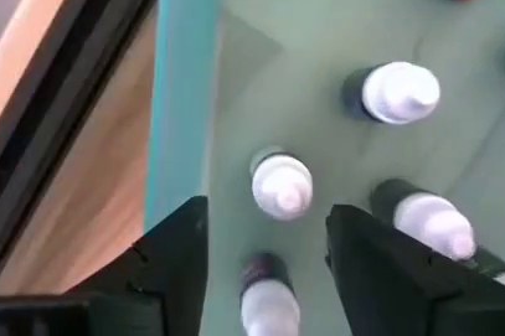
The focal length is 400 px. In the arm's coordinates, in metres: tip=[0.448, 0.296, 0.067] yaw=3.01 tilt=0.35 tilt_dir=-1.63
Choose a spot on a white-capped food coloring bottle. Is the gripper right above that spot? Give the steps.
White-capped food coloring bottle: at (269, 306)
Spot straight below the gripper: (273, 214)
Error right in the image ≈ -0.001 m
Error up in the image ≈ -0.026 m
Image right, in the arm's axes = (cos(yaw), sin(yaw)) = (cos(3.01), sin(3.01)) = (-0.991, 0.131)
Image up, in the arm's axes = (-sin(yaw), cos(yaw)) = (-0.131, -0.991)
Move = error right × image right + error up × image up = -0.001 × (-0.991, 0.131) + (-0.026) × (-0.131, -0.991) = (0.004, 0.026) m
Target = tip + move = (0.448, 0.296) + (0.004, 0.026) = (0.452, 0.322) m
Length of the move = √(0.004² + 0.026²) = 0.026 m
Lined up (within 0.02 m)? 0.026 ≥ 0.02, so no
